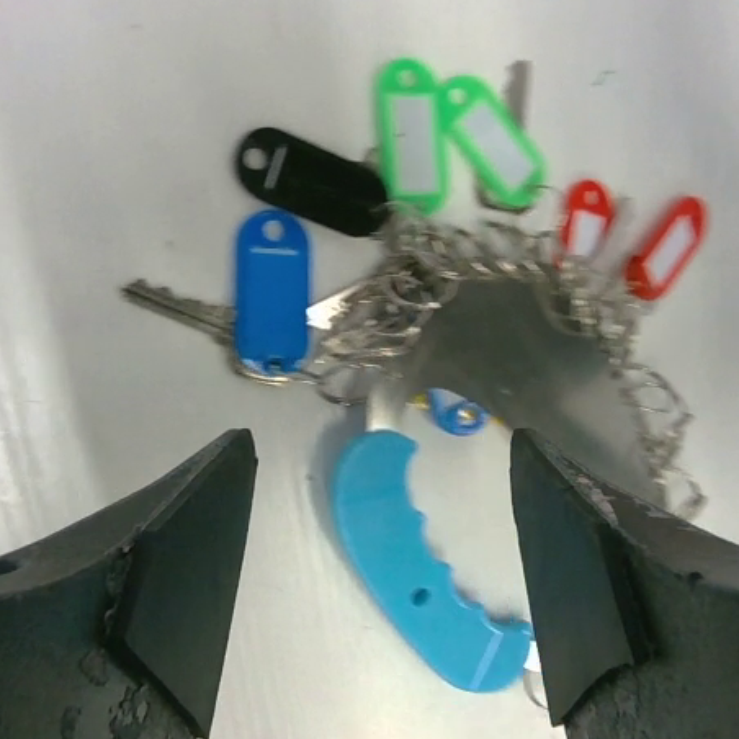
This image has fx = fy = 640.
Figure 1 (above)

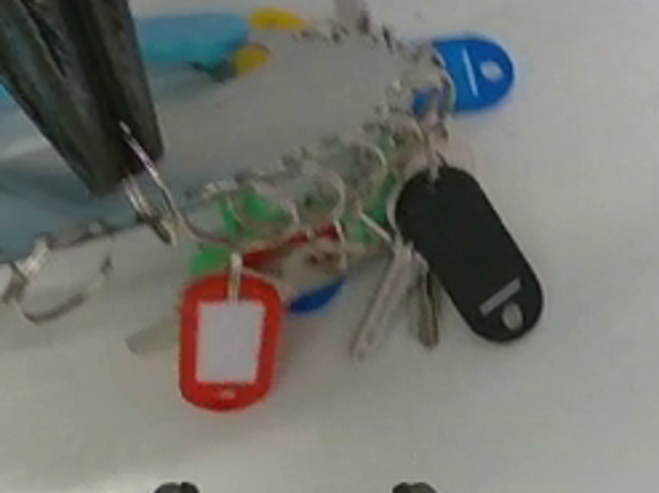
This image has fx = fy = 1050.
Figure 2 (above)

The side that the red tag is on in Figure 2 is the left.
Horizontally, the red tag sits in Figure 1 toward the right.
